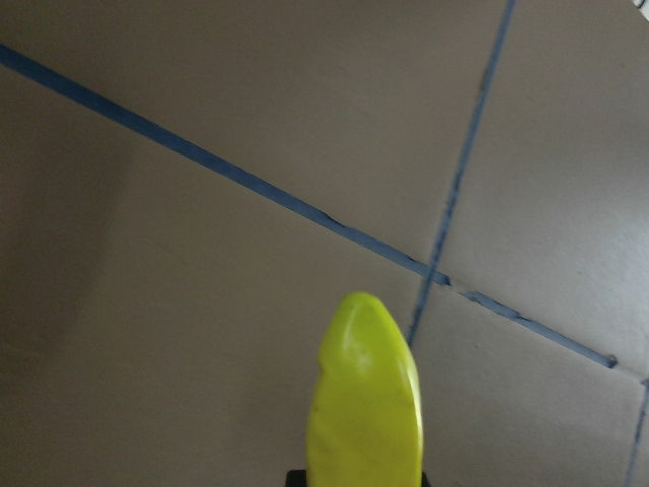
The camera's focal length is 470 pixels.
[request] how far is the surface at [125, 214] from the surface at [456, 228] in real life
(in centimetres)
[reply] 27.6 cm
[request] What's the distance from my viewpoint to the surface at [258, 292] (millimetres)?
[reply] 334 mm
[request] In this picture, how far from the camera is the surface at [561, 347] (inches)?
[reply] 20.0 in
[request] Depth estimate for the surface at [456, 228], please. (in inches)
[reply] 16.7 in
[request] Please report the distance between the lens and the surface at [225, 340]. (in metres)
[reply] 0.324 m
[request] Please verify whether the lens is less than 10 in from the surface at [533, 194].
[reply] No
